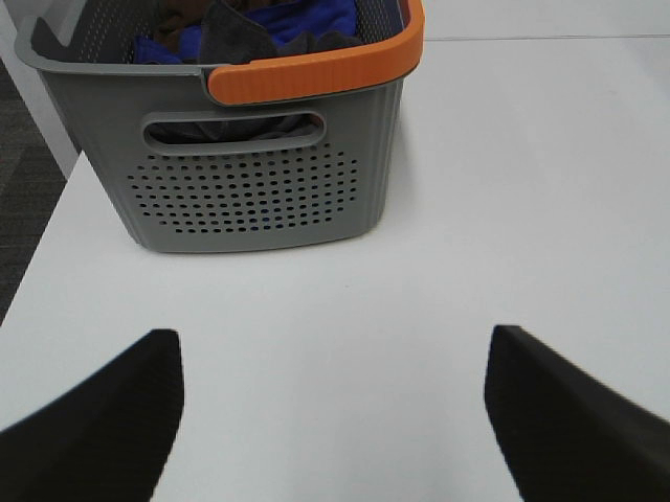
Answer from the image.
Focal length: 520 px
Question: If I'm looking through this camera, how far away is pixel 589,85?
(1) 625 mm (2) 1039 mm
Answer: 1

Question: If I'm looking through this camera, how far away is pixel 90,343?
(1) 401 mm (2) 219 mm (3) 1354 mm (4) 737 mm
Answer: 1

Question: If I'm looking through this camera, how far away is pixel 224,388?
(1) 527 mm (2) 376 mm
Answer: 2

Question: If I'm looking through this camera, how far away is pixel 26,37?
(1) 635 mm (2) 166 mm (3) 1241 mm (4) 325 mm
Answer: 4

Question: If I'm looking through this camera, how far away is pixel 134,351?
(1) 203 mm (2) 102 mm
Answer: 2

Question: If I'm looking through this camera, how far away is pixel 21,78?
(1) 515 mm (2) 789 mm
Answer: 1

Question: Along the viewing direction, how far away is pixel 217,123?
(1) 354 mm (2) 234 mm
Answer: 1

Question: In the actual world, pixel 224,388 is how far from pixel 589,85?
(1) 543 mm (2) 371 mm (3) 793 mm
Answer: 1

